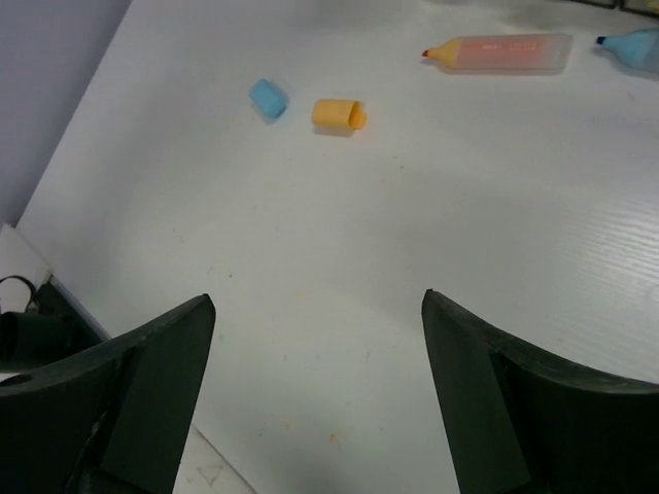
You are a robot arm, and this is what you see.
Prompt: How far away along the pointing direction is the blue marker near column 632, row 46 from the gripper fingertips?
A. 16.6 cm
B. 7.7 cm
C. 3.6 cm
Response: A.

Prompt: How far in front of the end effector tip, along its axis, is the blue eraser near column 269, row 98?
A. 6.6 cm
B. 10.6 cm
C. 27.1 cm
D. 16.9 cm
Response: C.

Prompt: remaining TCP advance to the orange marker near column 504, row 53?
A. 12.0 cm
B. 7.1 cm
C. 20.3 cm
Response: C.

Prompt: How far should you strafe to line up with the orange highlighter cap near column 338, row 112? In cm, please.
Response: 1.2 cm to the right.

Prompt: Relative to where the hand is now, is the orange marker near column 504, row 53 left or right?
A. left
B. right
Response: B.

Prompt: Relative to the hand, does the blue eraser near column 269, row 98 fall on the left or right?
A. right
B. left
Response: B.

